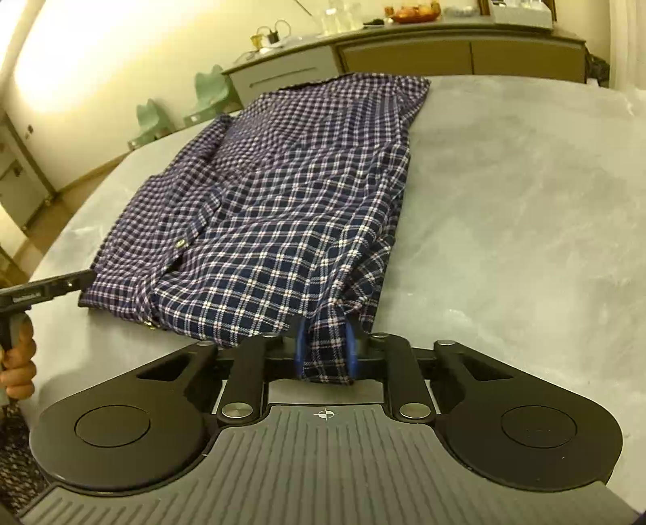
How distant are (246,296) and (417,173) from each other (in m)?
0.180

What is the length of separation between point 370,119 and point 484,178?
0.167 meters

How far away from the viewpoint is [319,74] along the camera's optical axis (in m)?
1.284

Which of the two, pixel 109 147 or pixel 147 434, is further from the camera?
pixel 109 147

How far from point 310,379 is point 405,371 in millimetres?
80

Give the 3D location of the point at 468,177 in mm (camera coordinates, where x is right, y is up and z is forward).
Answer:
(117, 71, 231)

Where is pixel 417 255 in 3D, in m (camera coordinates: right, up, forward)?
(0.057, 0.004, 0.195)

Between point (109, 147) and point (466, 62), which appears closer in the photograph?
point (466, 62)

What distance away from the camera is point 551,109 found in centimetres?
27.5

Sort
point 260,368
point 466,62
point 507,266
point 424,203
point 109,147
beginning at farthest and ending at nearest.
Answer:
point 109,147, point 466,62, point 424,203, point 507,266, point 260,368

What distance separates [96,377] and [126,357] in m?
0.048

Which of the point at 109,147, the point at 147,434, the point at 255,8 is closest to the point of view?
the point at 147,434

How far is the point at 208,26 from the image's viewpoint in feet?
4.588

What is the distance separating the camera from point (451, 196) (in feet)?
0.729

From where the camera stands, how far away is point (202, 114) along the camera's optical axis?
1.644 metres

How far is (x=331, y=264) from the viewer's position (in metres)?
0.170

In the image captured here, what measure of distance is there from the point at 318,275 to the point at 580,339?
0.522 feet

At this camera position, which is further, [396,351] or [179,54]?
[179,54]

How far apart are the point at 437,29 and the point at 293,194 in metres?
1.268

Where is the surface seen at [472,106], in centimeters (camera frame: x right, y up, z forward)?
(18.0, 19.7, 31.7)

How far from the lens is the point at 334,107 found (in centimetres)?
36.3

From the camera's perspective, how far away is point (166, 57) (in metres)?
1.615

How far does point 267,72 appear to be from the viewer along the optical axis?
132.9 centimetres
